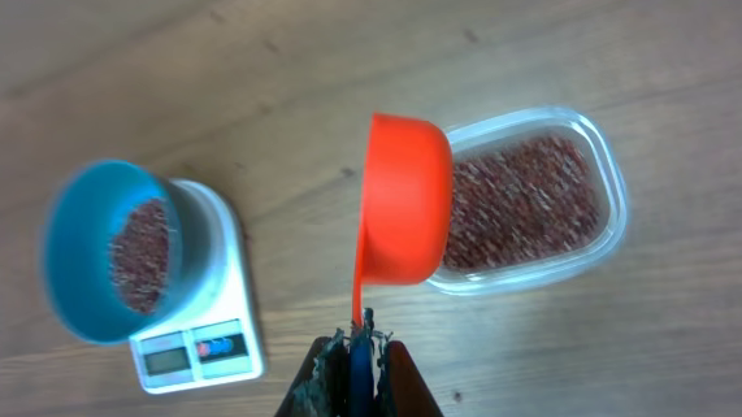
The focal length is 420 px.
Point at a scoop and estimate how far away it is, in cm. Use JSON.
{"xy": [407, 181], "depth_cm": 13.0}
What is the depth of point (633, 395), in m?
0.324
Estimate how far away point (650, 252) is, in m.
0.329
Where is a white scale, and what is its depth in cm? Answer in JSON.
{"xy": [196, 351], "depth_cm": 43.8}
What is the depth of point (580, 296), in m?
0.342
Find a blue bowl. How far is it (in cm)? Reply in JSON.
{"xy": [112, 187], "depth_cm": 42.5}
